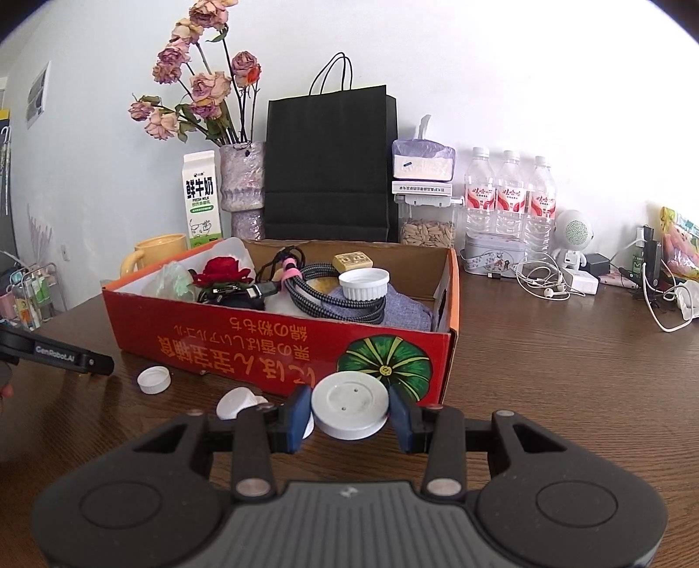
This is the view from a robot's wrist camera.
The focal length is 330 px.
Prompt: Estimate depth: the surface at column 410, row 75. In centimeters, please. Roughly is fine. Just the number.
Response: 52

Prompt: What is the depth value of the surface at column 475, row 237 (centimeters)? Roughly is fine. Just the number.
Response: 50

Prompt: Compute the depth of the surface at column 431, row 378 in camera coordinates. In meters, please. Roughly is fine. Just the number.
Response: 0.19

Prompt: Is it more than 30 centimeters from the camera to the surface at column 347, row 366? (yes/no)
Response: no

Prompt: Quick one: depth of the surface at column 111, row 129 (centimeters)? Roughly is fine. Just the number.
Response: 77

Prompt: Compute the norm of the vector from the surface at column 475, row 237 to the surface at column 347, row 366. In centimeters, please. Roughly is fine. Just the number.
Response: 40

